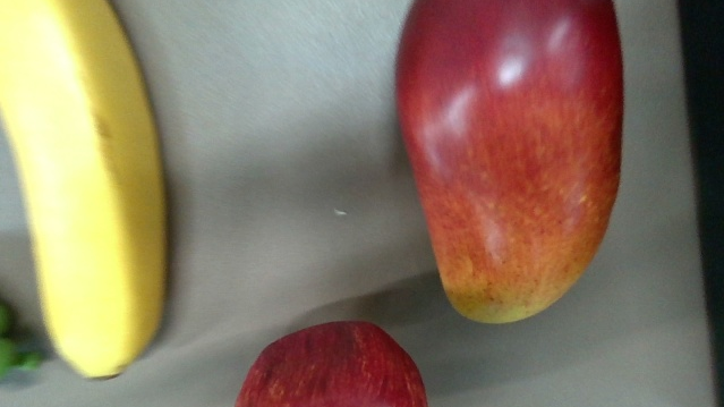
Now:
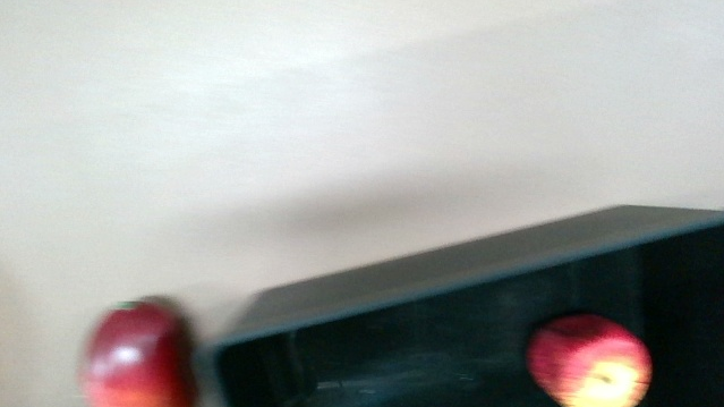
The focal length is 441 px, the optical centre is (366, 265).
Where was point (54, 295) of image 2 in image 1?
out of view
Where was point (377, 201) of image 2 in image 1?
out of view
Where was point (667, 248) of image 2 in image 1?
out of view
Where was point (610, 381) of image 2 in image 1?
out of view
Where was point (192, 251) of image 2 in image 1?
out of view
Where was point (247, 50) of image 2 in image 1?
out of view
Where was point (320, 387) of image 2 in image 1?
out of view
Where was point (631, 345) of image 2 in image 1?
out of view
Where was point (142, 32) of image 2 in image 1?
out of view
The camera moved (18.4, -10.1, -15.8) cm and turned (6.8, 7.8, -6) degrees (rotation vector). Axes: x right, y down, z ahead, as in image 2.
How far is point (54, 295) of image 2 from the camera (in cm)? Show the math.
In image 1: out of view, so can't triangulate
Depth by eye ≈ 30.9 cm
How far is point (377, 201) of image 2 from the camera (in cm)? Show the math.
In image 1: out of view, so can't triangulate
Depth by eye ≈ 31.6 cm
